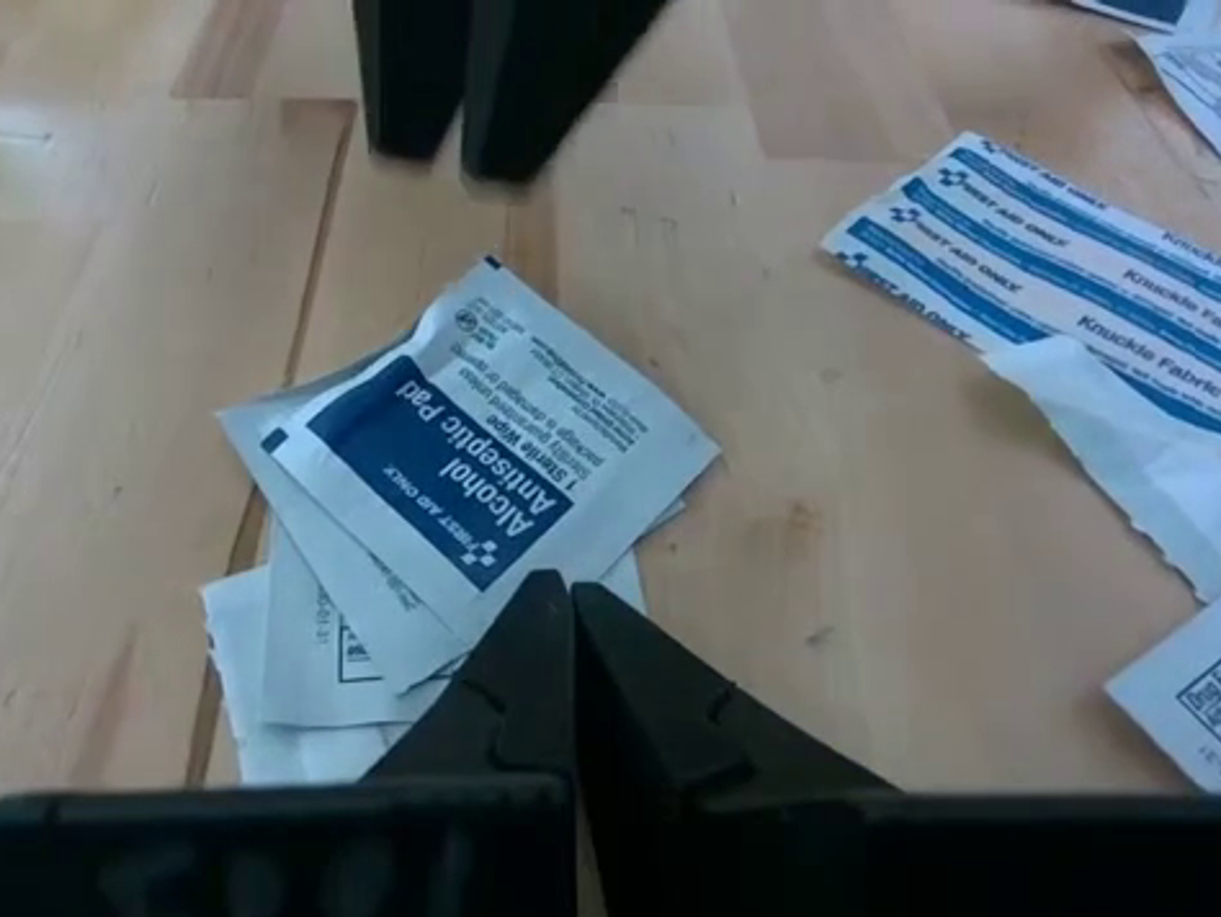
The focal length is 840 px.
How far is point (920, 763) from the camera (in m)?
0.102
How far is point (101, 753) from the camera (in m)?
0.103
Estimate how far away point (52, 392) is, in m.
0.137
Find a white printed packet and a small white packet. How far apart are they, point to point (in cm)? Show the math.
White printed packet: pixel (498, 454), depth ≈ 12.5 cm
Small white packet: pixel (1219, 694), depth ≈ 10.5 cm
Gap in the image plane ≈ 9.7 cm
Depth gap = 12.5 − 10.5 = 2.0 cm
Distance = √(gap in the image plane² + depth gap²) = √(9.7² + 2.0²) = 9.9 cm
